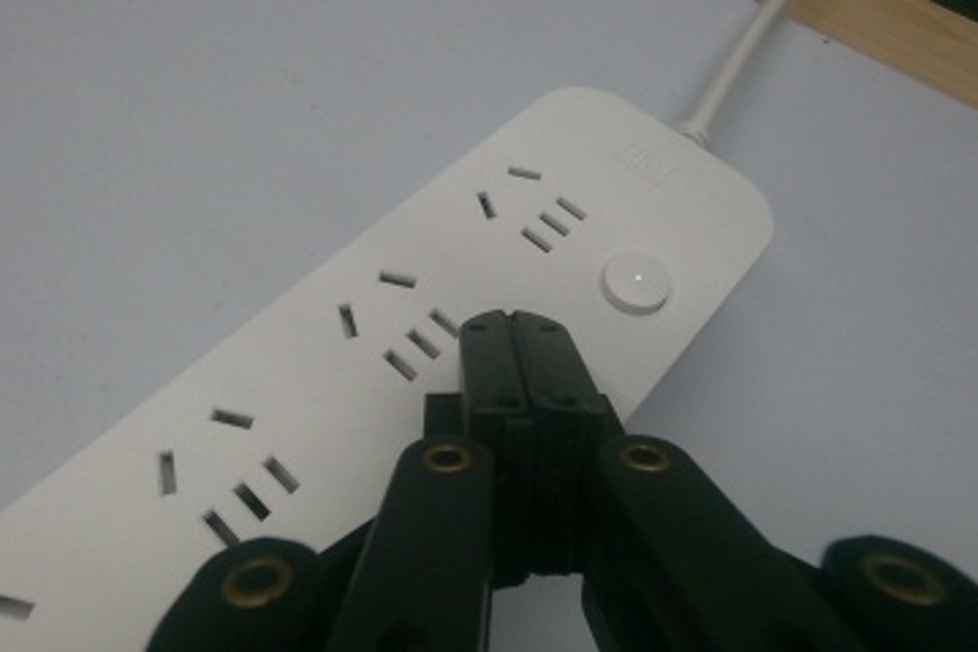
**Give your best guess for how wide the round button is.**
Roughly 1.5cm.

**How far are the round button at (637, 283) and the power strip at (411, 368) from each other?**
Estimated: 5.1cm.

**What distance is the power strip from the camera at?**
Looks like 11.3cm.

